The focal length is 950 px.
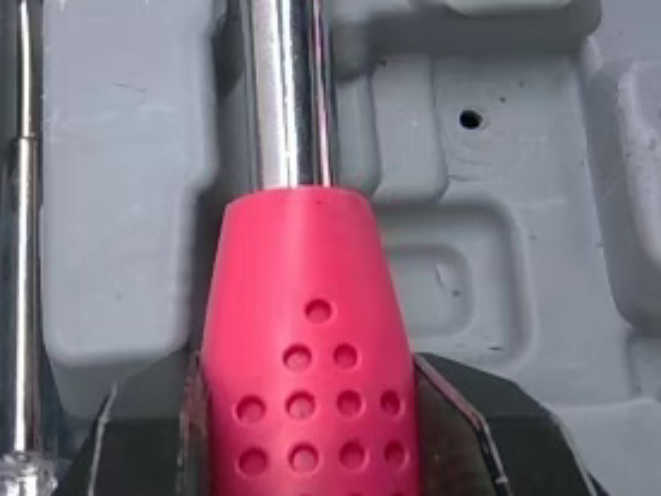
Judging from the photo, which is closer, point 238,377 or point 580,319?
point 238,377

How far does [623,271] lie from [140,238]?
5.6cm

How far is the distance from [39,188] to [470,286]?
0.173ft

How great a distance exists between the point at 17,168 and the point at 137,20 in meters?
0.023

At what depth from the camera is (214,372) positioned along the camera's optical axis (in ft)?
0.304

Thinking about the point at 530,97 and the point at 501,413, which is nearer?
the point at 501,413

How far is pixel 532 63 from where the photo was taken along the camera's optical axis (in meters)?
0.123

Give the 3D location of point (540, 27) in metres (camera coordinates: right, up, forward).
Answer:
(0.026, 0.027, 0.120)

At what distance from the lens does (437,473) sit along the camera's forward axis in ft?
0.276

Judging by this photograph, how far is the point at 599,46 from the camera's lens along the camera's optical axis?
12.3cm

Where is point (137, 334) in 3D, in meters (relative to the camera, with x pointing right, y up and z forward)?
(-0.021, -0.010, 0.103)

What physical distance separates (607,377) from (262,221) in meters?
0.044

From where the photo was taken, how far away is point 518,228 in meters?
0.117

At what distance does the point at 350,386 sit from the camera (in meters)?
0.089

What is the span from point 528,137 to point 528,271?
0.017m

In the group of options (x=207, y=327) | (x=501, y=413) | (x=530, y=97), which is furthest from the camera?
(x=530, y=97)

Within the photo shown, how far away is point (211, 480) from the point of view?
8.7 cm

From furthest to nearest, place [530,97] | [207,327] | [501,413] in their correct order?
[530,97] → [207,327] → [501,413]

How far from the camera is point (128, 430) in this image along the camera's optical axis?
2.89 inches

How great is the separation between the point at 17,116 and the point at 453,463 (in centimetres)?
6.9

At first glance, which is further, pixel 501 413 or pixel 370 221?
pixel 370 221

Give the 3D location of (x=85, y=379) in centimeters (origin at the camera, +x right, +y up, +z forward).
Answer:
(-2.7, -1.5, 10.3)

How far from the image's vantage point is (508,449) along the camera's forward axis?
0.239 ft
